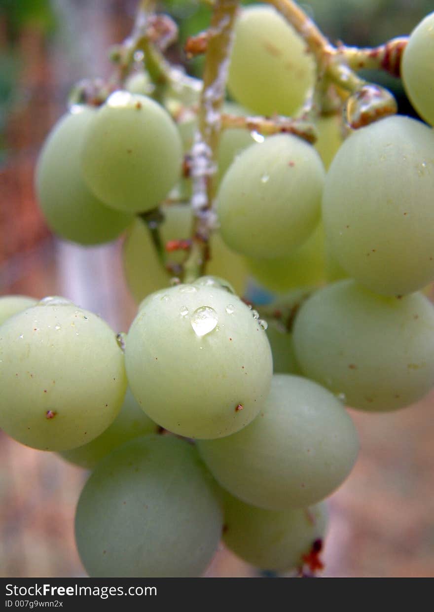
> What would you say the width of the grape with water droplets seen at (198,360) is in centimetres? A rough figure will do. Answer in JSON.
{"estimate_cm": 2}
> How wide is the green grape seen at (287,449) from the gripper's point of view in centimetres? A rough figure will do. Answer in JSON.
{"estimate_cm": 2}
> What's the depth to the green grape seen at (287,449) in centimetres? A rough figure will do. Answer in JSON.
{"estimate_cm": 11}
